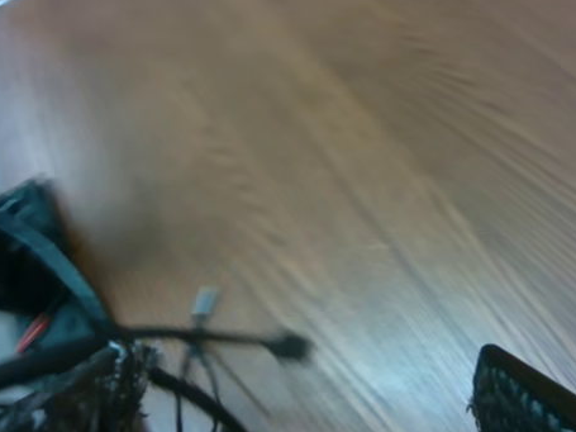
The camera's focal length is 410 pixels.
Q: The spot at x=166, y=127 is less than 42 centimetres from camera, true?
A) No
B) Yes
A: A)
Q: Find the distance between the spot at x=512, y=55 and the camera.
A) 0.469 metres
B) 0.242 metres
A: A)
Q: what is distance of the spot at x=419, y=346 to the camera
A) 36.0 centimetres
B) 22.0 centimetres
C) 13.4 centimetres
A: A)
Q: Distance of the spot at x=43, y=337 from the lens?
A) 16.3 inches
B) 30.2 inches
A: A)
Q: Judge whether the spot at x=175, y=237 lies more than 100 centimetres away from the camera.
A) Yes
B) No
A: B)
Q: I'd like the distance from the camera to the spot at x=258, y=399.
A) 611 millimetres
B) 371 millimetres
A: B)
